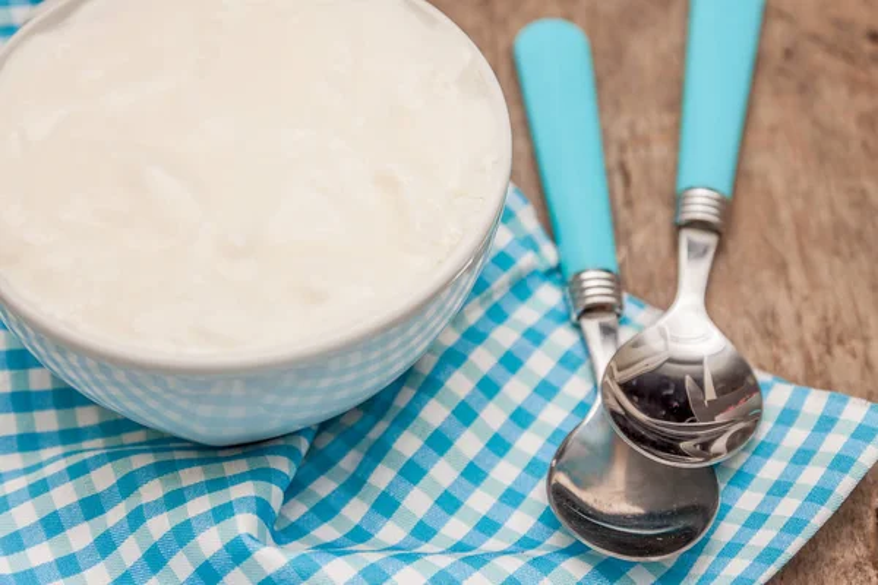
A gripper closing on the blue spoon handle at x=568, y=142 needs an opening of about 15 mm.
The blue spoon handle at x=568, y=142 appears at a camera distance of 359 mm.
